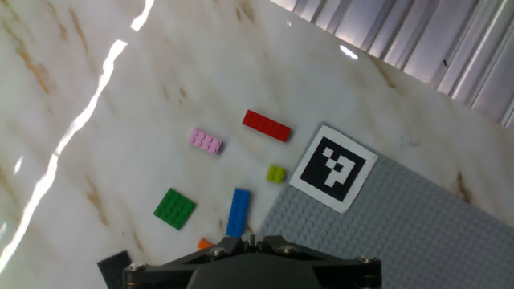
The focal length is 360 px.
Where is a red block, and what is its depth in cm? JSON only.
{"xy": [267, 125], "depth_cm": 36.8}
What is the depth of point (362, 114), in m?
0.375
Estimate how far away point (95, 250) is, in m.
0.379
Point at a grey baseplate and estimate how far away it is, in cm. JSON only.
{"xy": [418, 233], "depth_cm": 37.2}
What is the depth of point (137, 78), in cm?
37.8
